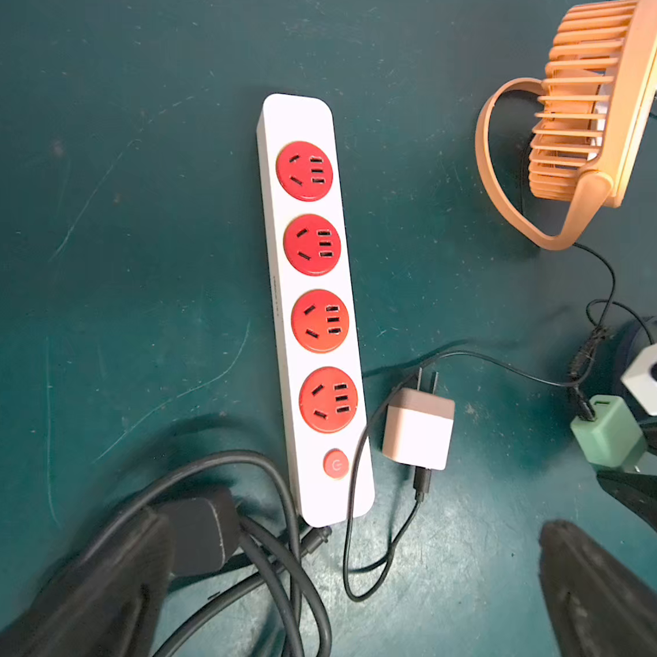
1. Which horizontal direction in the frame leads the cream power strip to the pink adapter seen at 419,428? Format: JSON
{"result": "right"}
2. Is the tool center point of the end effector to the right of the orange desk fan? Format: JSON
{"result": false}
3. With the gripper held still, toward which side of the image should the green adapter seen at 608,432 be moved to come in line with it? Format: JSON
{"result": "left"}
